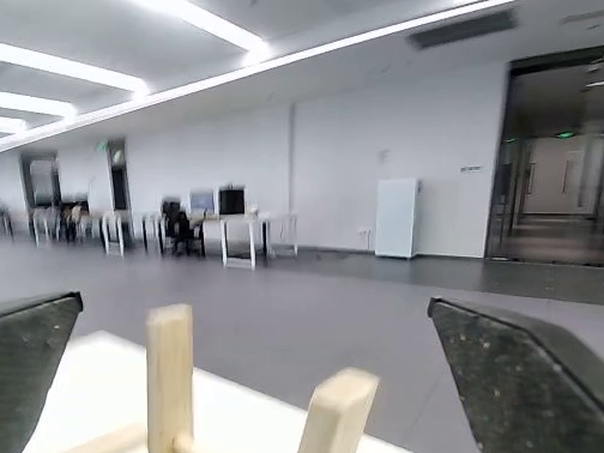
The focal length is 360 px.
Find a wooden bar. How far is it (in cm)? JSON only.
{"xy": [340, 402], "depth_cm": 15.3}
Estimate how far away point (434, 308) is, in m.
0.095
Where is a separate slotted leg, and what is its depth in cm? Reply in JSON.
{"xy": [170, 325], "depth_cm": 24.7}
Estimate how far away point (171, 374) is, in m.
0.244
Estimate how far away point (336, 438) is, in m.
0.155
